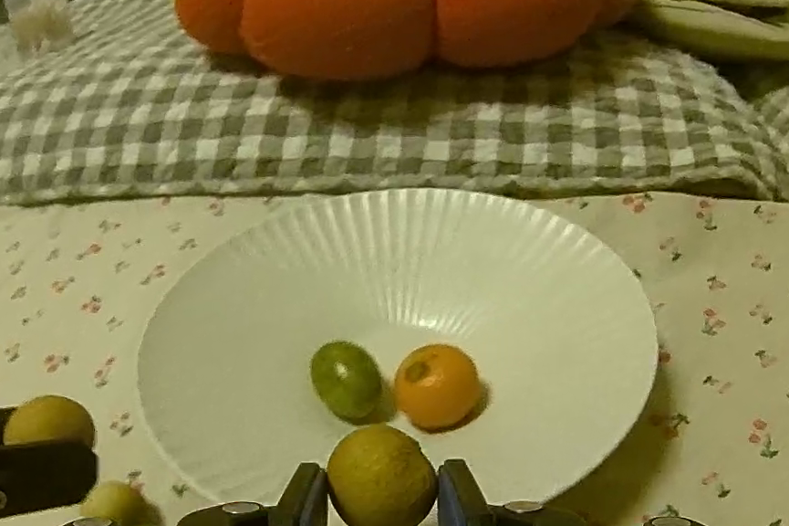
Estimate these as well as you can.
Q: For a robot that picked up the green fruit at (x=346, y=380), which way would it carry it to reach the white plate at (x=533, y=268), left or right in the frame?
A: Right.
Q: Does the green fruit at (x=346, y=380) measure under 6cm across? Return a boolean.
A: True
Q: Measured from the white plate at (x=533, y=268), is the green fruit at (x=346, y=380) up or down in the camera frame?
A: Down.
